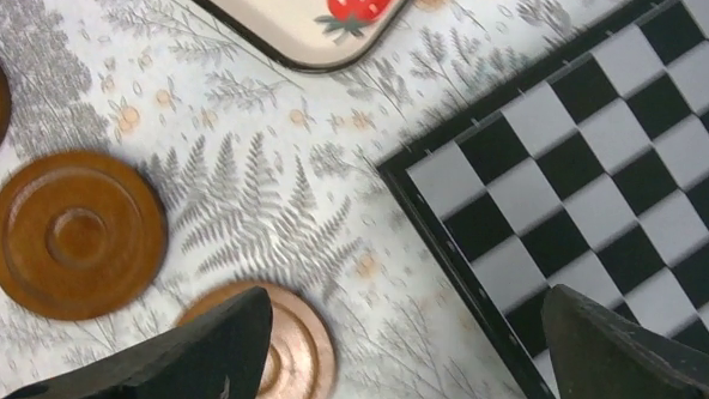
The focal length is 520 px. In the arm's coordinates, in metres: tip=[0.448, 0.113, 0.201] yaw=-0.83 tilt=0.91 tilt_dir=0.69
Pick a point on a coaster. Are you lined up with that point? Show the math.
Coaster: pixel (74, 227)
Where the gripper would land if lowered straight down: (394, 270)
Error right in the picture ≈ -0.204 m
Error up in the picture ≈ 0.029 m
Picture right, in the arm's axes = (cos(yaw), sin(yaw)) = (cos(-0.83), sin(-0.83)) = (0.675, -0.738)
Picture up, in the arm's axes = (-sin(yaw), cos(yaw)) = (0.738, 0.675)
Move = error right × picture right + error up × picture up = -0.204 × (0.675, -0.738) + 0.029 × (0.738, 0.675) = (-0.116, 0.170) m
Goal = tip + move = (0.448, 0.113) + (-0.116, 0.170) = (0.332, 0.283) m
Distance to move = √((-0.116)² + 0.170²) = 0.206 m
Lined up (within 0.02 m)? 0.206 ≥ 0.02, so no
